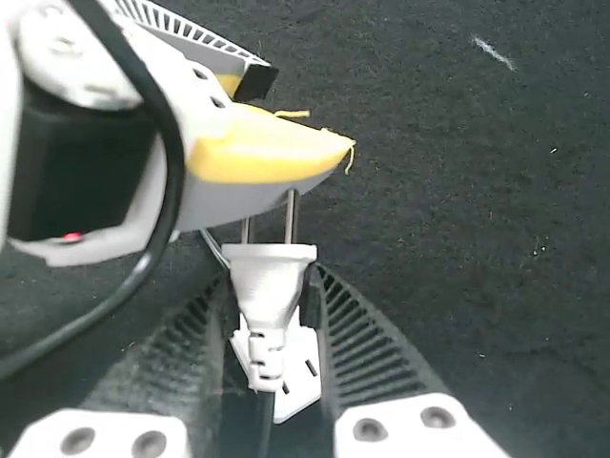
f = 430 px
Q: Tell me the distance from the camera to the surface at column 437, row 283. Report lengths in cm. Roughly is fine. Digits only.
A: 20
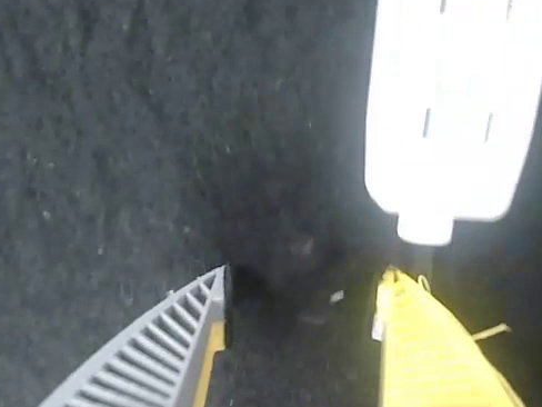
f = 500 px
Q: Tell me the distance from the camera to the surface at column 373, row 6. Report lengths in cm. Roughly is fine. Digits only.
A: 12
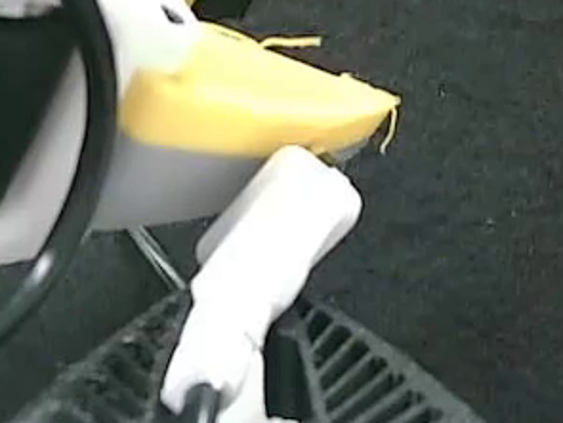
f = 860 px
Q: Tell me the distance from the camera to the surface at column 287, row 263. Report lengths in cm. Roughly is fine. Digits only.
A: 12
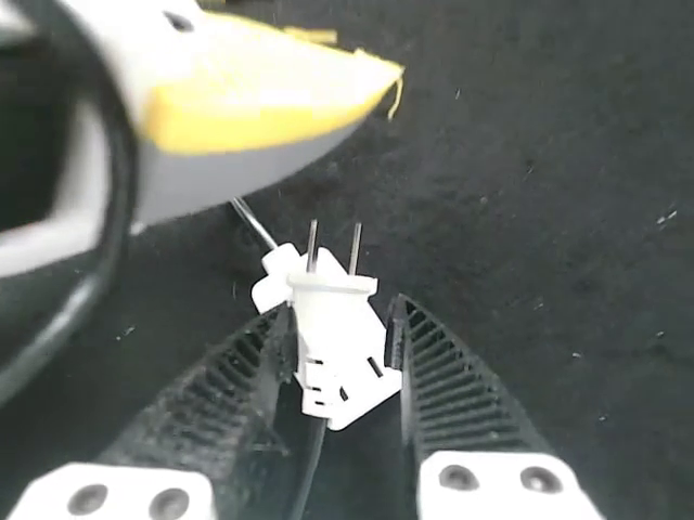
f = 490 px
Q: Tell me the distance from the camera to the surface at column 360, row 211. Report lengths in cm. Roughly is fine. Digits only.
A: 18
